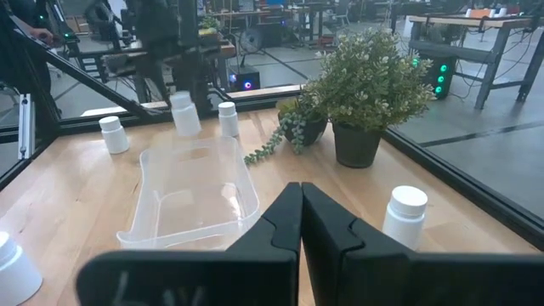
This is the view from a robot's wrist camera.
Say the move that gets the fingers lined up with the bottle located at column 405, row 215. I need it in cm. Roughly is fine.
Answer:
right by 13cm / down by 11cm
What's the along-axis gap between the gripper tips and the white cap located at column 409, row 198? I need it in cm. Roughly is fine.
Answer:
16cm
Approach-axis distance from fingertips to the bottle located at column 405, row 215, please. I need it in cm. Roughly is fine.
Answer:
15cm
